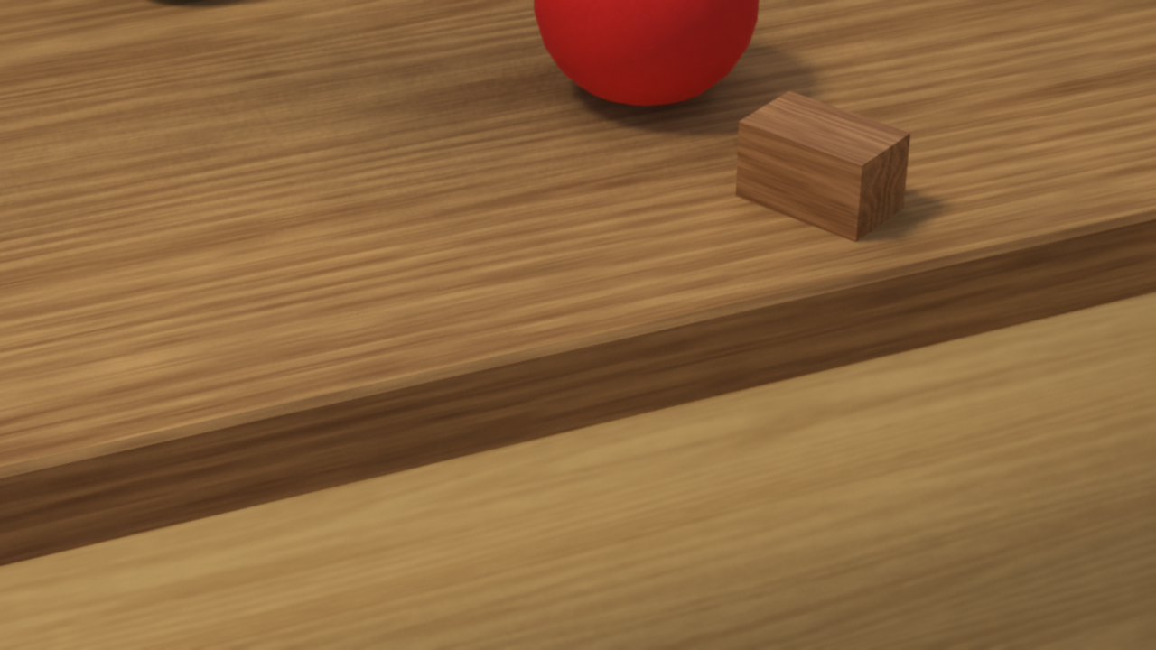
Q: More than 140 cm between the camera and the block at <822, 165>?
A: Nope
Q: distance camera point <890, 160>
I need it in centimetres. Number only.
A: 59.6
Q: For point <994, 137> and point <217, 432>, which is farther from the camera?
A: point <994, 137>
